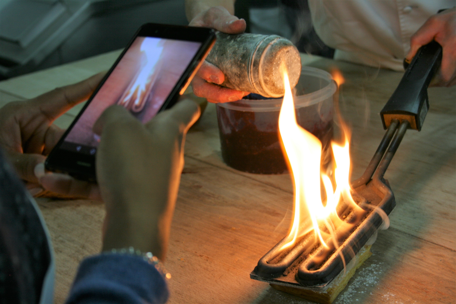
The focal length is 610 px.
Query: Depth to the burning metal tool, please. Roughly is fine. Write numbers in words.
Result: Seventy-seven centimetres
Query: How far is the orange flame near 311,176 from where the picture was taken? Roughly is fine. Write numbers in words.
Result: Seventy-eight centimetres
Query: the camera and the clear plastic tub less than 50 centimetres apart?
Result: No
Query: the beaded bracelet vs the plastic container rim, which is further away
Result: The plastic container rim
